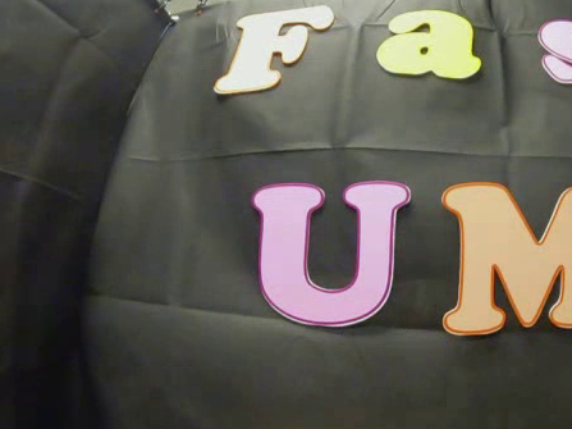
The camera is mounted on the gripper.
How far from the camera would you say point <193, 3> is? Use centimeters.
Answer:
119.8
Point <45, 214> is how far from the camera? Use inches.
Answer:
29.8
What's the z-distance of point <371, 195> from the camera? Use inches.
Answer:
29.9
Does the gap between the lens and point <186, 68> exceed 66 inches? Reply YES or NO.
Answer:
NO.
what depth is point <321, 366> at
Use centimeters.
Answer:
67.8
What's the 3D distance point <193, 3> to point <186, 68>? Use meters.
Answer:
0.379
